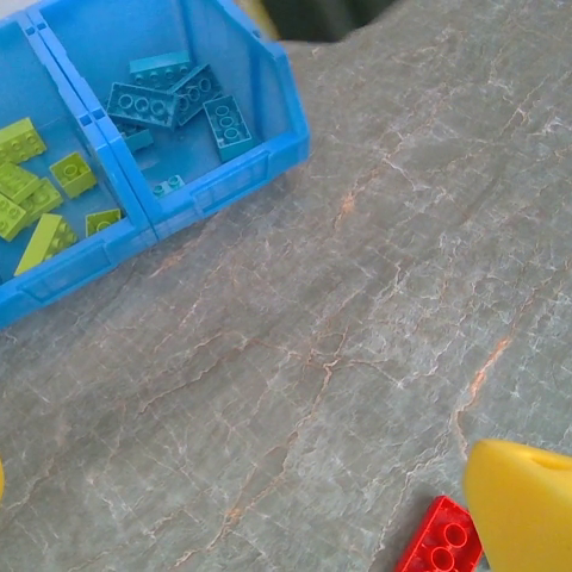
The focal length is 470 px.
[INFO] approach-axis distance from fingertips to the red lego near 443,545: 117 millimetres
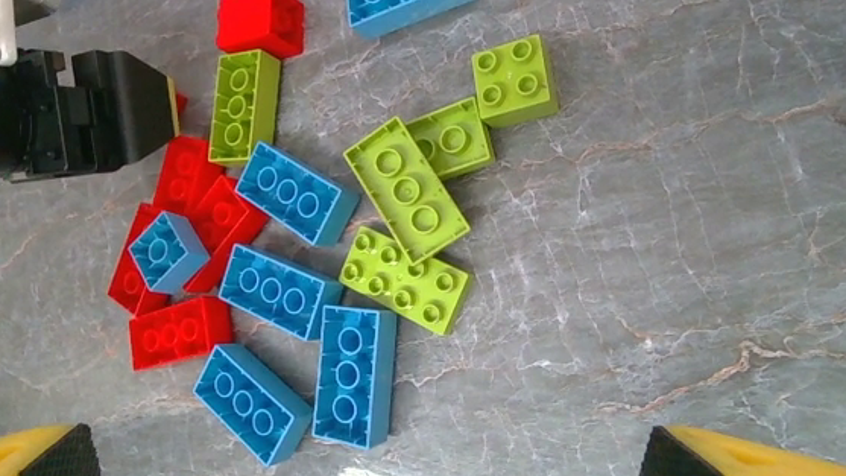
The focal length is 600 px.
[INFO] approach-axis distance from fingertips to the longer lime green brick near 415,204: 187 millimetres
